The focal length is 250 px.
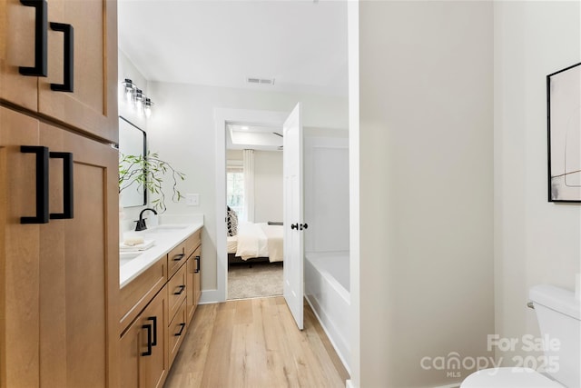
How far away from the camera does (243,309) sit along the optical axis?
2.63 meters

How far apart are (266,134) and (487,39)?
4.46 metres

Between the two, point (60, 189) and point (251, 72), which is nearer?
point (60, 189)

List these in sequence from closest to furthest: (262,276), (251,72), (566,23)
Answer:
(566,23)
(251,72)
(262,276)

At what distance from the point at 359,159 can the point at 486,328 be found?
50.0 inches

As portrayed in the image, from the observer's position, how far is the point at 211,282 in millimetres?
2824

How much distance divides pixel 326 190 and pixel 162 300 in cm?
208

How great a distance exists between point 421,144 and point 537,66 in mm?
620

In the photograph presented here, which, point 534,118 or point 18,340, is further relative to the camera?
point 534,118

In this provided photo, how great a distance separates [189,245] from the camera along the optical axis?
2160mm

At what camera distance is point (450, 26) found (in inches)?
56.5

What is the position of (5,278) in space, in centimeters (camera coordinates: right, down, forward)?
(-50, 15, 43)

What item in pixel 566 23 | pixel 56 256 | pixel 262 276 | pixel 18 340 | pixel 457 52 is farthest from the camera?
pixel 262 276

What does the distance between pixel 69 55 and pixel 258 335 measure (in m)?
2.22

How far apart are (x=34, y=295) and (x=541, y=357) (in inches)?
78.3

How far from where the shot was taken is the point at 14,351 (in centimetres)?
44

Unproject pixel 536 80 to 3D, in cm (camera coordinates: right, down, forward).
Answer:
(122, -56, 123)

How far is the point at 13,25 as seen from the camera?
453mm

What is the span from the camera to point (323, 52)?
2.23 m

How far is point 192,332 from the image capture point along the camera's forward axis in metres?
2.21

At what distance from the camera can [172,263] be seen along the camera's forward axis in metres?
1.65

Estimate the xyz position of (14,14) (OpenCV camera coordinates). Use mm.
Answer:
(-506, -328, 455)

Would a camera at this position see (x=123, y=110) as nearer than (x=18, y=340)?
No
